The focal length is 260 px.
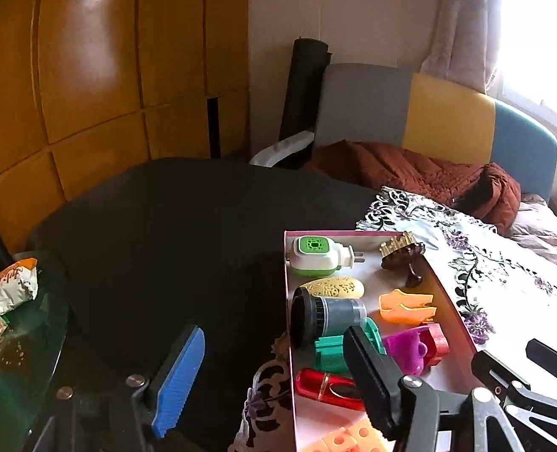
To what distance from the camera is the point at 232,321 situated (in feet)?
0.858

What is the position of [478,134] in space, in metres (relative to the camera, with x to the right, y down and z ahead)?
(0.785, -0.395, 0.760)

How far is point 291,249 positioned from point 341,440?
0.217 metres

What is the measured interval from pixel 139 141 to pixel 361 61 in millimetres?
1070

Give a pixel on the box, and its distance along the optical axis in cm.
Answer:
[449, 328], 23.1 cm

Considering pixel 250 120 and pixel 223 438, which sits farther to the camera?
pixel 250 120

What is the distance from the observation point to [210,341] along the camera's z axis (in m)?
0.240

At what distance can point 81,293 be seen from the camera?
28.8cm

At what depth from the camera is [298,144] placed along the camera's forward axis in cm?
96.0

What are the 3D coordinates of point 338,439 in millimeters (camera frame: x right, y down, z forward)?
(45, 151, 137)

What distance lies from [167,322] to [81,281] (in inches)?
7.34

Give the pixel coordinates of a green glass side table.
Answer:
(25, 369)

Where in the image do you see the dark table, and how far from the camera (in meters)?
(177, 234), 0.404 meters

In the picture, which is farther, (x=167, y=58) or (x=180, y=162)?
(x=167, y=58)

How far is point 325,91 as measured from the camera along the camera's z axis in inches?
40.16

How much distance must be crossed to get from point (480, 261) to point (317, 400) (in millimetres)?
377

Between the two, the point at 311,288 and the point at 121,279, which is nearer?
the point at 311,288

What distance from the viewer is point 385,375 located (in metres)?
0.072

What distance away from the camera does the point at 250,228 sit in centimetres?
41.7

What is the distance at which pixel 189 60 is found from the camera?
0.918m
